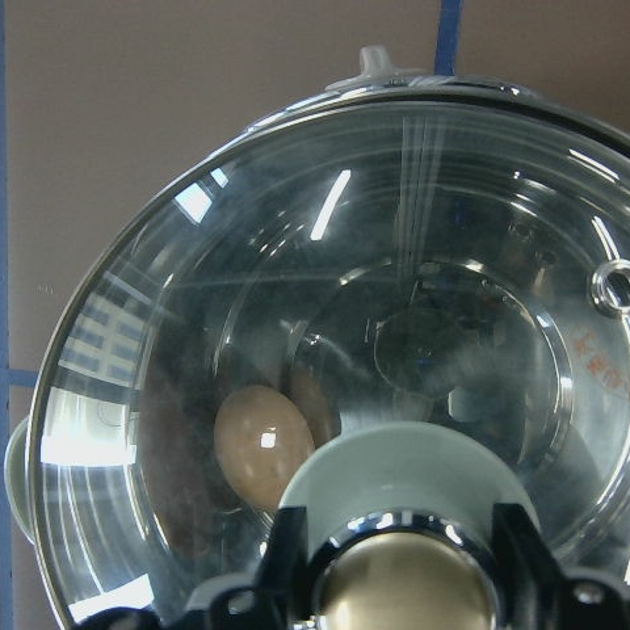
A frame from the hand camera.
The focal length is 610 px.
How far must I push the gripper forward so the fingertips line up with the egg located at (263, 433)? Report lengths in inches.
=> 4 inches.
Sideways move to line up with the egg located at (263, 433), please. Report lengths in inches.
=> Left by 2 inches.
